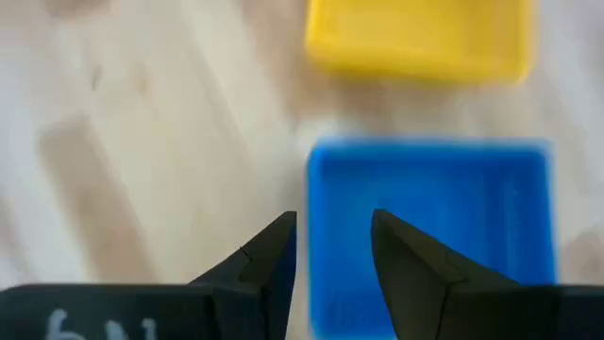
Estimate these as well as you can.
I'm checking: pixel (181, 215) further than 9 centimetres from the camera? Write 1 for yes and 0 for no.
1
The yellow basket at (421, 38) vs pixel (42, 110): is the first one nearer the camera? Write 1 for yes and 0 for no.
0
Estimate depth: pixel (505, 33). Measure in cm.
around 22.6 centimetres
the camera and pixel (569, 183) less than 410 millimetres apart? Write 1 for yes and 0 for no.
1
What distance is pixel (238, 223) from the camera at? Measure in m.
around 0.233 metres
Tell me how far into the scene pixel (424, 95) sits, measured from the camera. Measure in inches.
around 10.5 inches
